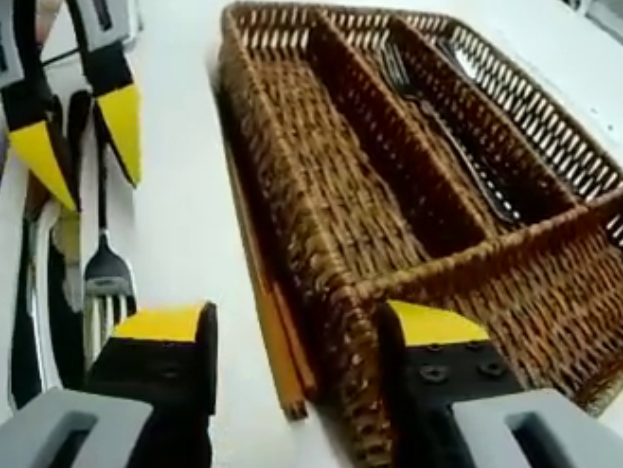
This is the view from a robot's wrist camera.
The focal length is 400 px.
* **estimated depth of the spot at pixel (320, 251) (centimetres):** 16.2
* **direct distance the spot at pixel (409, 199)–the spot at pixel (61, 156) (centimetres):** 19.1
* **distance from camera to the spot at pixel (61, 156) (centimetres):** 16.2
* **which farther the spot at pixel (409, 199) vs the spot at pixel (355, 351):** spot at pixel (409, 199)
* **Euclidean distance the spot at pixel (320, 251) to the spot at pixel (48, 194) (centimetres):** 16.2
* **shallower of the spot at pixel (601, 54) and the spot at pixel (105, 148):** spot at pixel (105, 148)
* **straight-line distance the spot at pixel (355, 351) to the spot at pixel (105, 148) (centimetres):** 19.5
